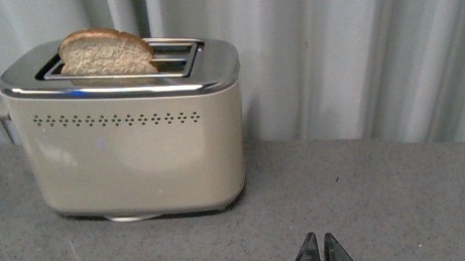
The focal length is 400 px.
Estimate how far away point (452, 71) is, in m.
0.64
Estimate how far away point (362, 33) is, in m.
0.57
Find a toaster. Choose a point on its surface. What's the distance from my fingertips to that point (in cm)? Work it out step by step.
Where the fingertips would meet: pixel (307, 244), depth ≈ 10.0 cm
Toaster: pixel (129, 144), depth ≈ 43.3 cm
Ahead = object depth − fingertip depth = 43.3 − 10.0 = 33.3 cm
Right of the fingertips ≈ -16.6 cm
Down from the fingertips ≈ -3.3 cm
Distance = √(ahead² + right² + down²) = √(33.3² + (-16.6)² + (-3.3)²) = 37.4 cm
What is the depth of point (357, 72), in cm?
60.6
